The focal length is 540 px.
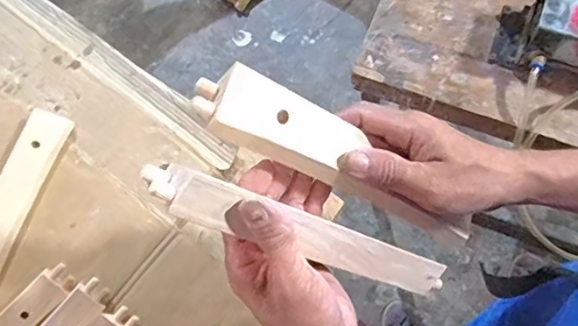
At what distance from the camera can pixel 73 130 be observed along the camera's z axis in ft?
2.496

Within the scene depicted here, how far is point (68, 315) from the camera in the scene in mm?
660

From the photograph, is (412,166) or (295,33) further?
(295,33)

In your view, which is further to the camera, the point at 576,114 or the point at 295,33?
the point at 295,33

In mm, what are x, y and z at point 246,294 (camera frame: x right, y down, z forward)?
(-28, 89, 384)

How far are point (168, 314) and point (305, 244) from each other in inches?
13.40

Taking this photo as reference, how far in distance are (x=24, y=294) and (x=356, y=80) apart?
1.587ft

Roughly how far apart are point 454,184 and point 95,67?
23.20 inches

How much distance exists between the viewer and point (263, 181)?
40.6 cm

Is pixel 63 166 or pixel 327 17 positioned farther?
pixel 327 17

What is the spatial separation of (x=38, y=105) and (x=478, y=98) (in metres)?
0.609

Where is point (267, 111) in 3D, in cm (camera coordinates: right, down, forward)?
(-1.4, -3.6, 37.0)

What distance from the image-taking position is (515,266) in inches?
54.40

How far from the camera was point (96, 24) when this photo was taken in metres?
1.847

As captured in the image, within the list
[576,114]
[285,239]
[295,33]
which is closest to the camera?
[285,239]

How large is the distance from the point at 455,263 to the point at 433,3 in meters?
0.836

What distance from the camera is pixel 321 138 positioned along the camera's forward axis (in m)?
0.391

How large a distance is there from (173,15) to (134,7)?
0.456 feet

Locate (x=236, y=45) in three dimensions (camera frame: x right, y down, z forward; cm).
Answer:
(-16.2, -37.2, 168.7)

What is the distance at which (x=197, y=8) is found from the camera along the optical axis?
5.782 feet

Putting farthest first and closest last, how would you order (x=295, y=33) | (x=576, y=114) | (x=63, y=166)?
(x=295, y=33), (x=63, y=166), (x=576, y=114)

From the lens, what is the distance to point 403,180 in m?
0.382

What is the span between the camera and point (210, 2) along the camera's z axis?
1.753 m
